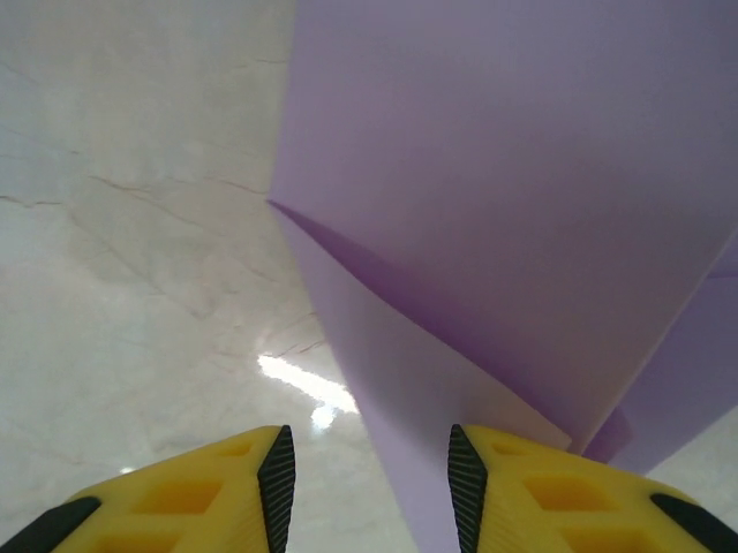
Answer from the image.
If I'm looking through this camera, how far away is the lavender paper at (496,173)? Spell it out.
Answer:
Eleven centimetres
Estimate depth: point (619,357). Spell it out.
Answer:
Ten centimetres
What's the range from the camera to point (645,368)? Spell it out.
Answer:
Ten centimetres
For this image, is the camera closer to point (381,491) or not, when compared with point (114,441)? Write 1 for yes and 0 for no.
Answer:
1
